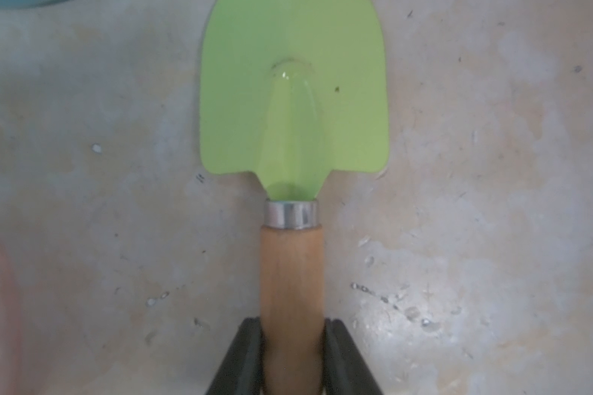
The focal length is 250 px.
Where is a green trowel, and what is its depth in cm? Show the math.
Pixel: (294, 77)
Edges: (206, 168), (381, 168)
Size in pixels = 381 − 206 = 175 px
Actual size ≈ 6.3 cm
Distance = focal length × actual size ÷ size in pixels = 250 × 6.3 ÷ 175 = 9.0 cm
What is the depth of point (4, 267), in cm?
9.6
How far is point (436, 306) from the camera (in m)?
0.097
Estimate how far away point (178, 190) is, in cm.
9.7
